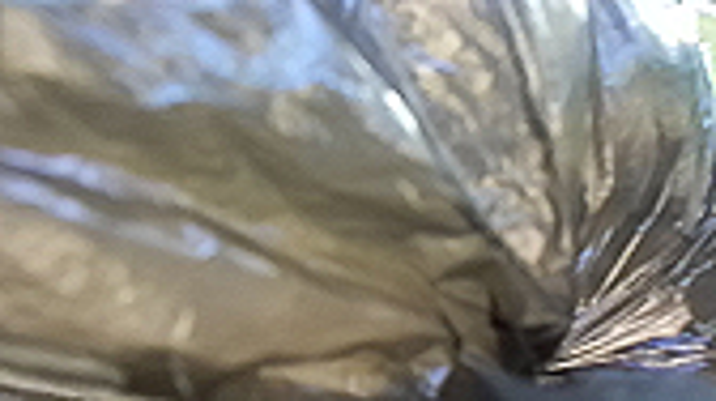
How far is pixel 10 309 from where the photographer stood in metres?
0.112

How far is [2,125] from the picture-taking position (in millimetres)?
109

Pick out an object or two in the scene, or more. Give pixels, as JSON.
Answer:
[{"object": "trash bag", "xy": [266, 223]}]

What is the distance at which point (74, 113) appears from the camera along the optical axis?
4.59 inches

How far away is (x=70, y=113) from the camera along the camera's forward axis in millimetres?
116

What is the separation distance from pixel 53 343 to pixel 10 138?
62mm

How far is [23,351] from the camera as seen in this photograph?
114 mm

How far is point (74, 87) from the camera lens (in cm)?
11.6

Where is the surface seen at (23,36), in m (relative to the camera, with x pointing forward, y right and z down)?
(0.109, -0.095, -0.047)

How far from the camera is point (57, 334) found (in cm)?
11.7

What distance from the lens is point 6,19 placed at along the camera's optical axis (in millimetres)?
108

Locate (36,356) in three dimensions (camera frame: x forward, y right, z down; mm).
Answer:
(115, -96, 46)
